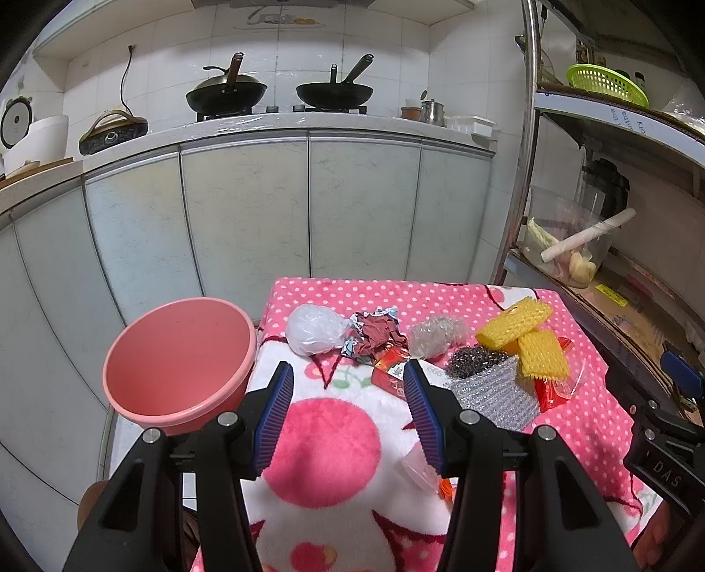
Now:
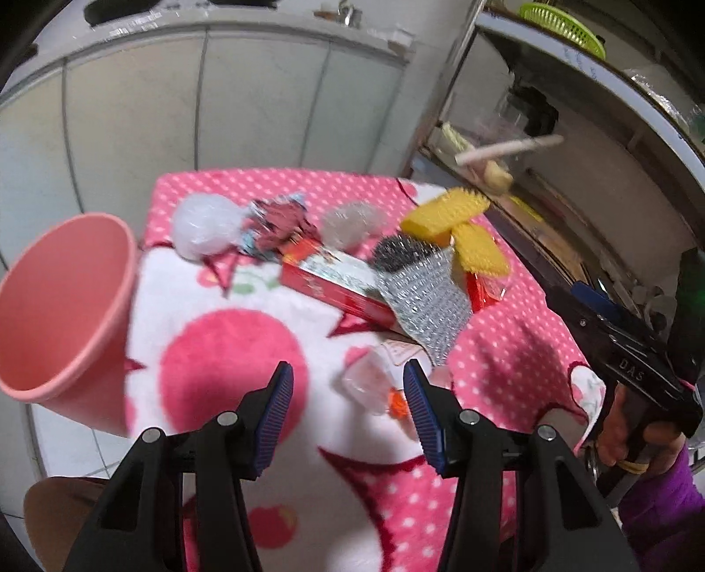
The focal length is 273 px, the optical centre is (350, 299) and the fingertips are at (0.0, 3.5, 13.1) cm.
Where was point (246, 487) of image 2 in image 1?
[303, 527]
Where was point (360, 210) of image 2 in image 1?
[442, 325]
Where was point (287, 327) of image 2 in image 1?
[371, 418]
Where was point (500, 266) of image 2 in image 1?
[559, 370]
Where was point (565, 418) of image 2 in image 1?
[618, 511]
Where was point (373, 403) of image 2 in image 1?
[426, 485]
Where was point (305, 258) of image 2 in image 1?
[392, 364]
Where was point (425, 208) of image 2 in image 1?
[497, 320]
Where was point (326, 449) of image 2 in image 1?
[378, 512]
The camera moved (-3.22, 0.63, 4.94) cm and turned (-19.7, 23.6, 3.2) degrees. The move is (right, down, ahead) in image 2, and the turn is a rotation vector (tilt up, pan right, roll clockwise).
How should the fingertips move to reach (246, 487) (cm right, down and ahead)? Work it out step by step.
Match in image 1: (303, 527)
Lens distortion: too large to triangulate
Depth by eye ≈ 12.1 cm
Right of the camera ≈ -6.0 cm
Down from the camera ≈ 10.9 cm
From the fingertips = (right, down, depth) - fingertips = (-6.0, 10.9, 12.1) - (0.0, 3.5, 13.1) = (-6.0, 7.4, -1.0) cm
Is that point where the fingertips would close? no
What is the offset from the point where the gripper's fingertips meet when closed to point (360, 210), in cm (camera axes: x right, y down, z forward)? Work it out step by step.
Match in image 1: (442, 325)
Lens distortion: too large to triangulate
Depth by eye ≈ 25.1 cm
Right of the camera ≈ 0.9 cm
Down from the camera ≈ -8.4 cm
From the fingertips = (right, down, depth) - fingertips = (0.9, -8.4, 25.1) - (0.0, 3.5, 13.1) = (0.9, -11.9, 12.0) cm
Is that point where the fingertips would close? no
